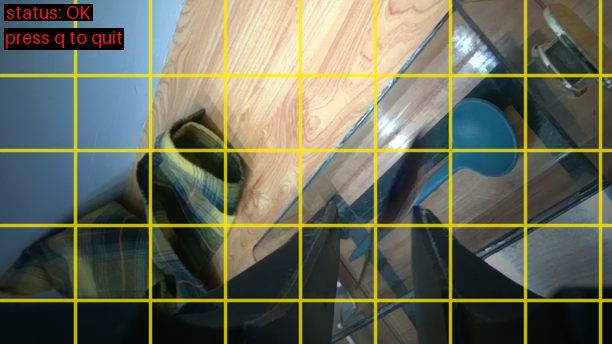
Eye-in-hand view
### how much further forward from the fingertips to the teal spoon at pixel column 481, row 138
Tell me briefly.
6.9 centimetres more.

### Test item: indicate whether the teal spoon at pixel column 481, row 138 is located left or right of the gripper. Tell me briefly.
Right, judging by the image.

